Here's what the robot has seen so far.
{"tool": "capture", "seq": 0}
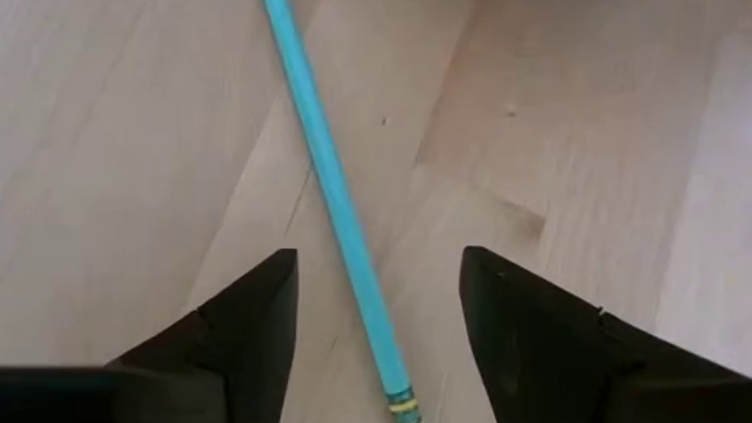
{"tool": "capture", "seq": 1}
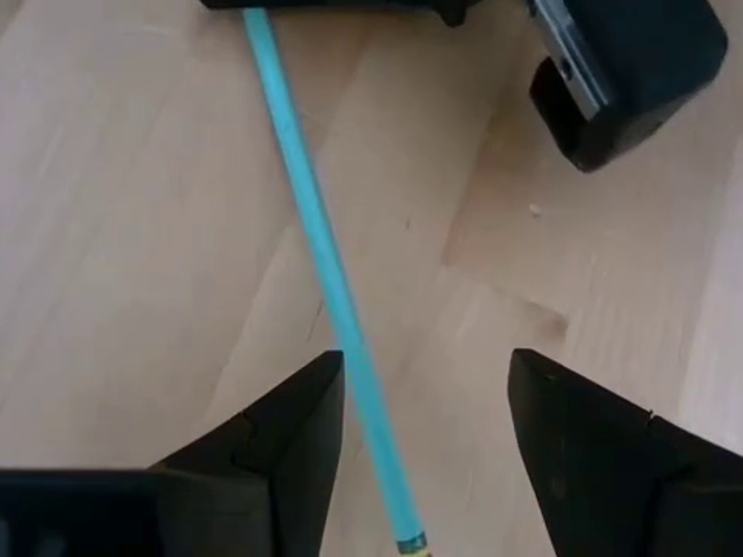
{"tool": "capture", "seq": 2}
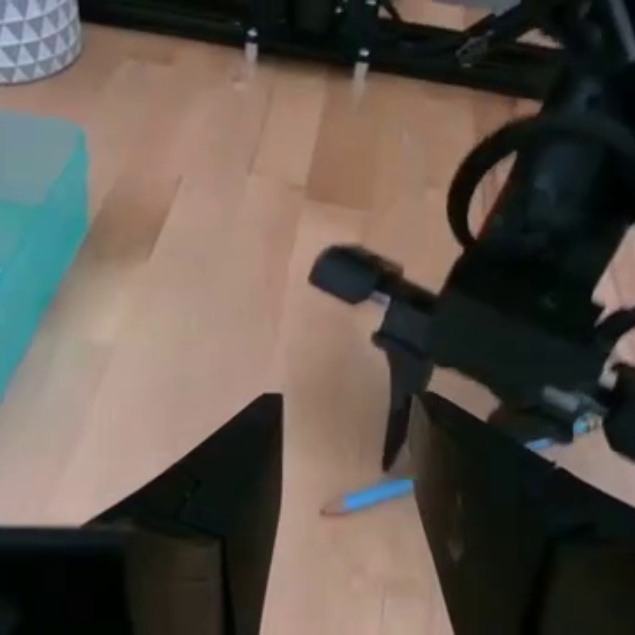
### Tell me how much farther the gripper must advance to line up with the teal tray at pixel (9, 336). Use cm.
18.6 cm

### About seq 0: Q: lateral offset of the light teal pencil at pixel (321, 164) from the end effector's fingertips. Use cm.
Left: 1.1 cm

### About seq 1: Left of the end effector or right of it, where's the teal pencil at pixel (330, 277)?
Left

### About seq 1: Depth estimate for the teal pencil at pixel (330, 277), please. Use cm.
14.4 cm

